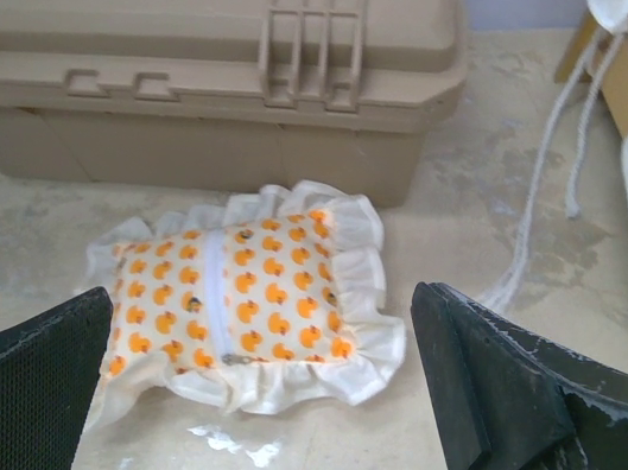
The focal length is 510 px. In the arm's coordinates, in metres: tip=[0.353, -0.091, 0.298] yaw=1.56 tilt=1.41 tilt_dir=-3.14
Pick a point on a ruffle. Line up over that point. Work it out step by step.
Ruffle: at (259, 387)
Going straight down, the gripper lands at: (312, 440)
Offset right in the image ≈ -0.034 m
Offset up in the image ≈ 0.028 m
Image right, in the arm's axes = (cos(yaw), sin(yaw)) = (cos(1.56), sin(1.56)) = (0.011, 1.000)
Image up, in the arm's axes = (-sin(yaw), cos(yaw)) = (-1.000, 0.011)
Move = offset right × image right + offset up × image up = -0.034 × (0.011, 1.000) + 0.028 × (-1.000, 0.011) = (-0.028, -0.034) m
New position = tip + move = (0.353, -0.091) + (-0.028, -0.034) = (0.325, -0.125) m
Distance to move = √((-0.028)² + (-0.034)²) = 0.044 m
Lined up before the move (within 0.02 m)? 0.044 ≥ 0.02, so no
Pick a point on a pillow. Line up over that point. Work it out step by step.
Pillow: at (246, 287)
Going straight down, the gripper lands at: (312, 440)
Offset right in the image ≈ -0.044 m
Offset up in the image ≈ 0.096 m
Image right, in the arm's axes = (cos(yaw), sin(yaw)) = (cos(1.56), sin(1.56)) = (0.011, 1.000)
Image up, in the arm's axes = (-sin(yaw), cos(yaw)) = (-1.000, 0.011)
Move = offset right × image right + offset up × image up = -0.044 × (0.011, 1.000) + 0.096 × (-1.000, 0.011) = (-0.096, -0.043) m
New position = tip + move = (0.353, -0.091) + (-0.096, -0.043) = (0.257, -0.134) m
Distance to move = √((-0.096)² + (-0.043)²) = 0.105 m
Lined up before the move (within 0.02 m)? 0.105 ≥ 0.02, so no
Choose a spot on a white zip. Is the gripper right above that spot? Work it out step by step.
White zip: at (214, 302)
Going straight down, the gripper lands at: (312, 440)
Offset right in the image ≈ -0.068 m
Offset up in the image ≈ 0.086 m
Image right, in the arm's axes = (cos(yaw), sin(yaw)) = (cos(1.56), sin(1.56)) = (0.011, 1.000)
Image up, in the arm's axes = (-sin(yaw), cos(yaw)) = (-1.000, 0.011)
Move = offset right × image right + offset up × image up = -0.068 × (0.011, 1.000) + 0.086 × (-1.000, 0.011) = (-0.087, -0.067) m
New position = tip + move = (0.353, -0.091) + (-0.087, -0.067) = (0.266, -0.158) m
Distance to move = √((-0.087)² + (-0.067)²) = 0.110 m
Lined up (within 0.02 m)? 0.110 ≥ 0.02, so no
